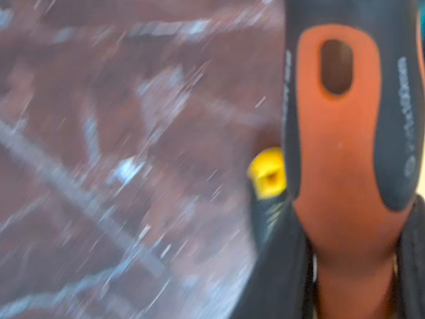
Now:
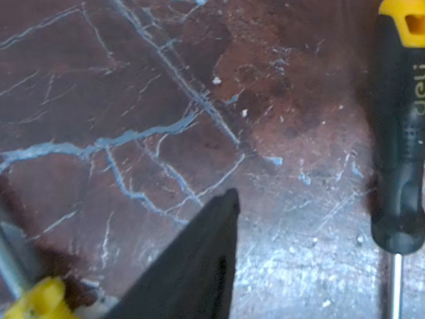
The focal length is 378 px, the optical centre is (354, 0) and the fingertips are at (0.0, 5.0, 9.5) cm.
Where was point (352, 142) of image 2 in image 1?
[246, 257]
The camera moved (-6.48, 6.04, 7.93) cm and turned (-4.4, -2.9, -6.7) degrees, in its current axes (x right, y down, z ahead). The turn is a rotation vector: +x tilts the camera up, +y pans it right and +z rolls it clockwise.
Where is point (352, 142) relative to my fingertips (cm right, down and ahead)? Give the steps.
Match in image 1: (246, 257)
Lens distortion: small
With the camera's turn undone = (246, 257) rotated by (4.4, 2.9, 6.7) degrees = (245, 201)
Parallax in x = 245 − 352 = -107 px
Pixels from centre = 245 − 354 = -109 px
Depth = (focal length × move right − pixels from centre × move ahead) / parallax = (378 × (-6.48) − (-109) × 7.93) / (-107) = (-2449.44 − (-864.37)) / (-107) = -1585.07 / (-107) = 14.8 cm
Right of the camera ≈ -0.1 cm
Down from the camera ≈ 5.2 cm
From the fingertips = (right, down, depth) − fingertips = (-0.1, 5.2, 14.8) − (0.0, 5.0, 9.5) = (-0.1, 0.2, 5.3) cm
Between the fingers? no
